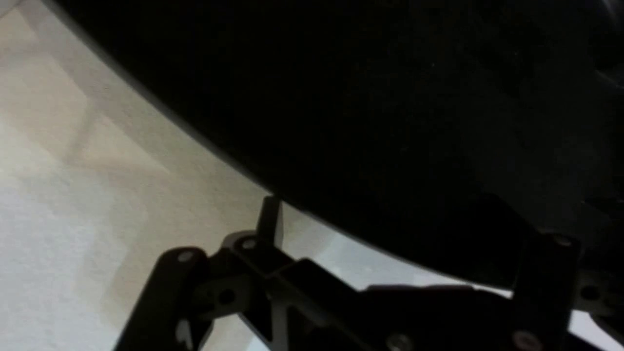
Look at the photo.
Euclidean distance pixel [167, 212] to pixel [152, 209] (m) = 0.007
true distance pixel [85, 107] to pixel [244, 292] (m) = 0.136
camera depth of pixel [55, 318] (m) = 0.154
pixel [152, 209] z distance from camera (m) = 0.176
pixel [226, 192] observed depth (m) = 0.188
